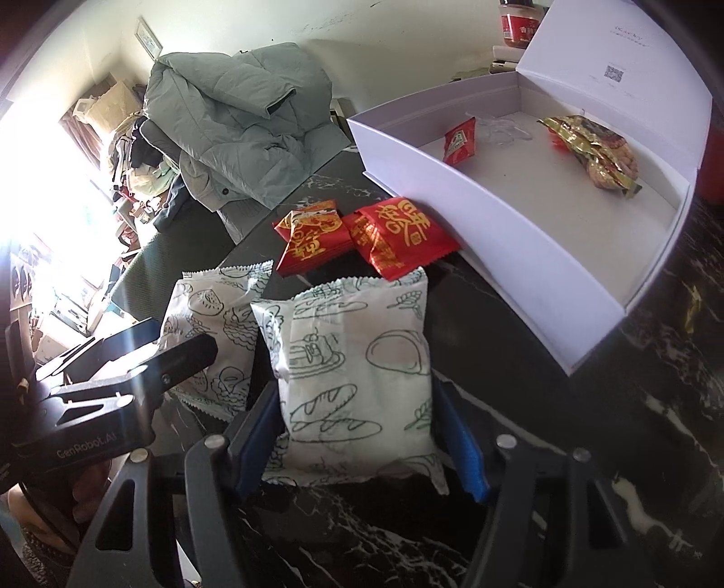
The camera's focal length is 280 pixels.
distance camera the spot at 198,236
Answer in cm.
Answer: 79.9 cm
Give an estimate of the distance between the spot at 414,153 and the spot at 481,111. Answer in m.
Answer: 0.173 m
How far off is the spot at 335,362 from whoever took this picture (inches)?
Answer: 3.8 in
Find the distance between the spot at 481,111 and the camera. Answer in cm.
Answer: 21.0 cm
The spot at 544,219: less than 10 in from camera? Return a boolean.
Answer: true
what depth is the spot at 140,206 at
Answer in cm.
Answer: 146.4 cm
